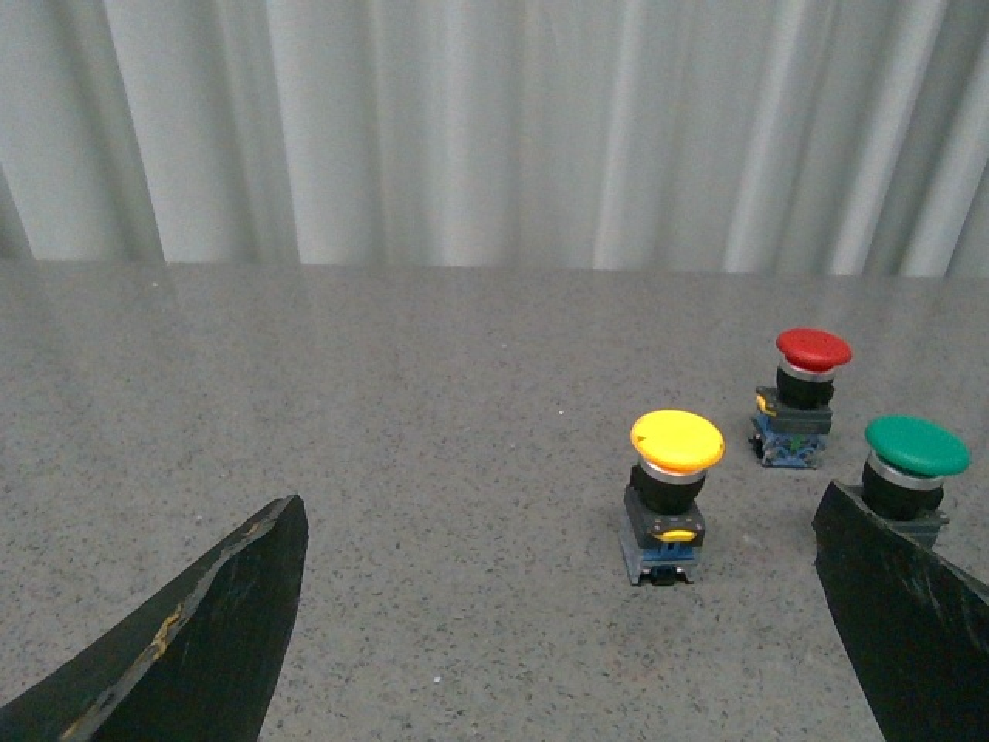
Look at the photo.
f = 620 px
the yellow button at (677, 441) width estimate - 1.5 inches
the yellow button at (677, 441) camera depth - 10.2 inches
